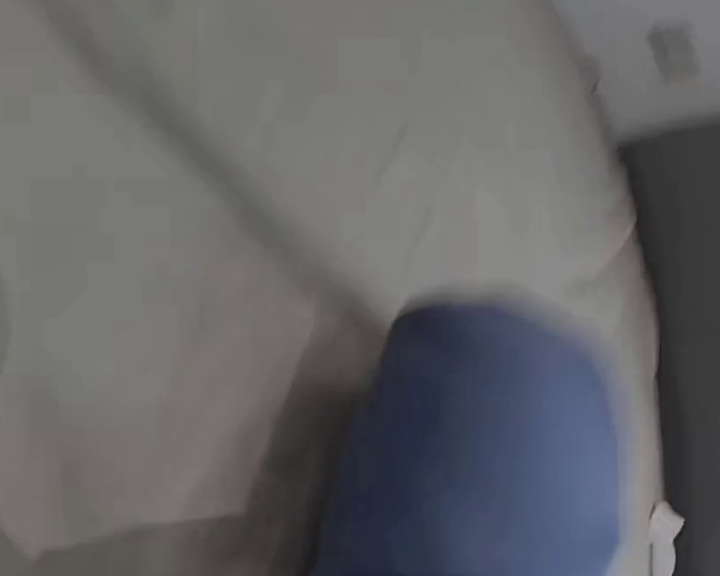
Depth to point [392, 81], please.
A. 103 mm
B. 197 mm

B

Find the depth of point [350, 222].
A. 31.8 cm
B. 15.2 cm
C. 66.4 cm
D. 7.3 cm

B

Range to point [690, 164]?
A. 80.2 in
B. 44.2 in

B

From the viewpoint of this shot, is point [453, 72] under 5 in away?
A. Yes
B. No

B

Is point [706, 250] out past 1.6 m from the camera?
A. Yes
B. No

B

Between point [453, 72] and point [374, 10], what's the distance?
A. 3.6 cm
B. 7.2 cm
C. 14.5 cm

B

